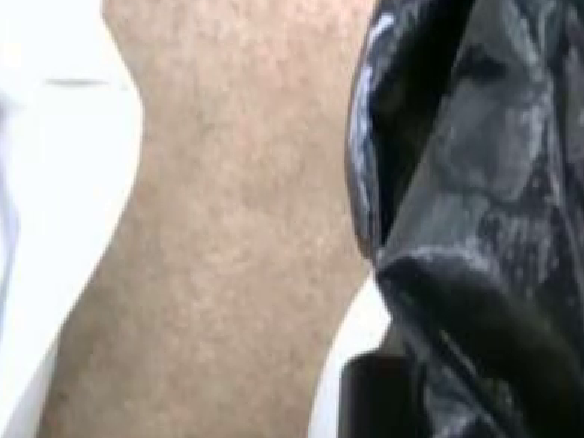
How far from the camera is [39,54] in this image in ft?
1.160

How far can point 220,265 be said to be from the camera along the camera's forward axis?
547 mm

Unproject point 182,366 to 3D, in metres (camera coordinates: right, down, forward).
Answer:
(-0.072, 0.076, 0.502)

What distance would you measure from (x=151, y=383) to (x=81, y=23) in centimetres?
19.8

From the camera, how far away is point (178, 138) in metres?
0.614

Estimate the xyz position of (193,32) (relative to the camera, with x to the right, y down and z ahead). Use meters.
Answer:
(-0.084, -0.122, 0.684)

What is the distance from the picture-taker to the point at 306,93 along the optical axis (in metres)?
0.645

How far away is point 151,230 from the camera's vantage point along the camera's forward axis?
56.3cm

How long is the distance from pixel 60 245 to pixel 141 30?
1.057ft

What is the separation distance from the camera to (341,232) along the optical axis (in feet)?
1.859

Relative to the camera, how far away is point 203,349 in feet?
1.672

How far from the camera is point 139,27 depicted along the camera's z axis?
0.684 metres

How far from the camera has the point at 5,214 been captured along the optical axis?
0.401m

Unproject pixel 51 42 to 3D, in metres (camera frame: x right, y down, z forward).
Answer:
(-0.108, -0.059, 0.357)
